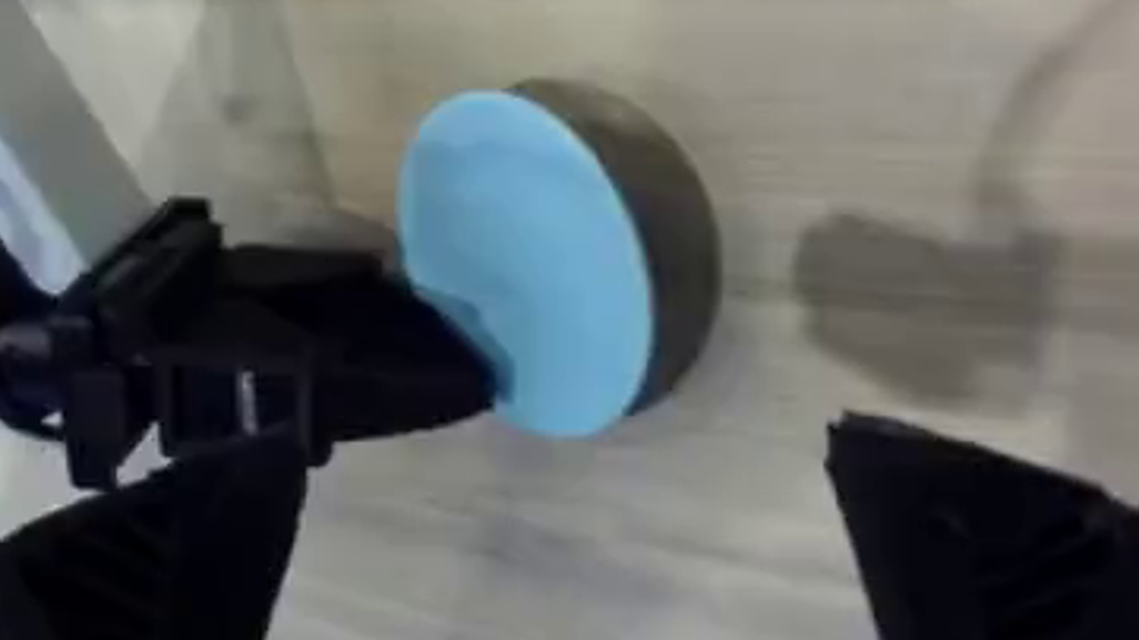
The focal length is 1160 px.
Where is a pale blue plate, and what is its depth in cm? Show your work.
Position in the image: (522, 241)
Opposite edges: (432, 111), (630, 408)
Size in pixels = √((630 − 432)² + (408 − 111)²) = 357 px
True size ≈ 11.3 cm
Depth = focal length × true size ÷ size in pixels = 1160 × 11.3 ÷ 357 = 36.7 cm
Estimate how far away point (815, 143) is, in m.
0.331
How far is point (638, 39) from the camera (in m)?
0.351
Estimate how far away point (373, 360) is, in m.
0.365
